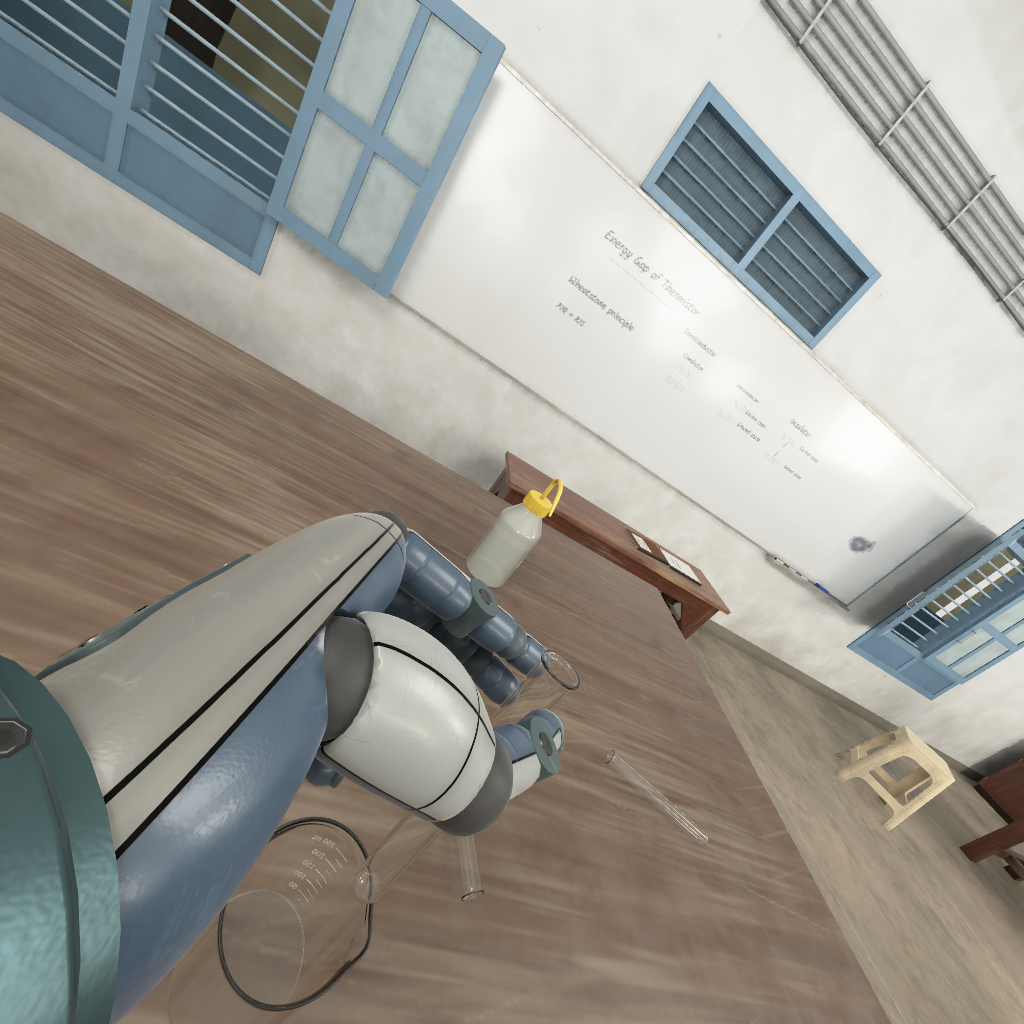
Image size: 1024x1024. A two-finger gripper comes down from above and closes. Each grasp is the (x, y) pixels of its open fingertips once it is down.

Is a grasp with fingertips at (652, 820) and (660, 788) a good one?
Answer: Yes

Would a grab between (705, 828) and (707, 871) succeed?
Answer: No

